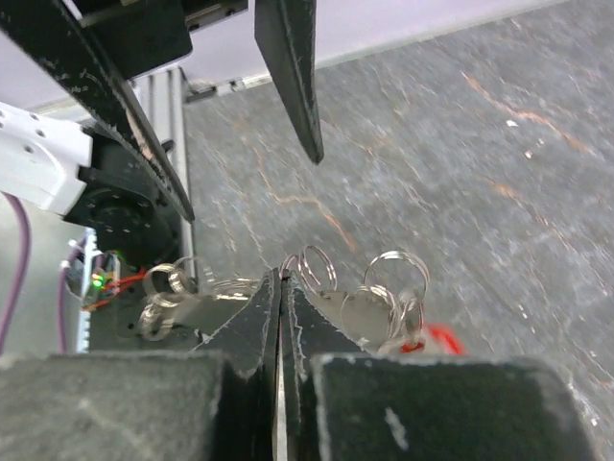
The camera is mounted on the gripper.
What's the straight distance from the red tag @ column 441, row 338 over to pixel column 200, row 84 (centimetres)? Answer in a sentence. The distance from the red tag @ column 441, row 338 to pixel column 200, row 84 is 48.6 centimeters.
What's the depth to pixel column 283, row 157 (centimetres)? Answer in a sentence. Pixel column 283, row 157 has a depth from the camera of 50.1 centimeters.
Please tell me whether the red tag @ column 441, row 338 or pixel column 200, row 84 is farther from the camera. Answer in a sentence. For the red tag @ column 441, row 338 versus pixel column 200, row 84, the deeper object is pixel column 200, row 84.
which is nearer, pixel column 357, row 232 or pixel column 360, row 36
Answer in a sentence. Comparing pixel column 357, row 232 and pixel column 360, row 36, the smaller distance from the camera belongs to pixel column 357, row 232.
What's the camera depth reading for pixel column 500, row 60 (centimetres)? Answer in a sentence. The range from the camera to pixel column 500, row 60 is 53.5 centimeters.
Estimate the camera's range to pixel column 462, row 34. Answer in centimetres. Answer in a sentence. The estimated depth of pixel column 462, row 34 from the camera is 57.1 centimeters.
